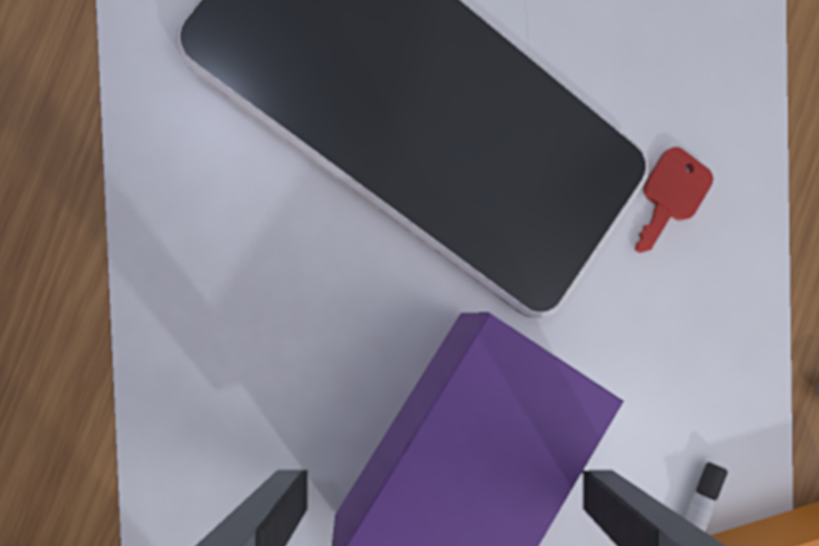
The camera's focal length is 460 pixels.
gap between jaw tips and the phone, in meters? Leave out the unit.
0.124
How far are the tips of the gripper jaws from the key, in meters? Leave out the unit.
0.142
The surface at column 723, row 29 — how far ahead of the fingertips along the approach axis, in meters? Leave out the unit.
0.036
What's the approach-axis offset to the surface at column 673, row 425 from the fingertips, in meters? Leave out the unit.
0.038
Relative to the gripper's current aim, how far over and up or down is the block at column 469, row 478, in meters?
0.006 right, 0.007 up
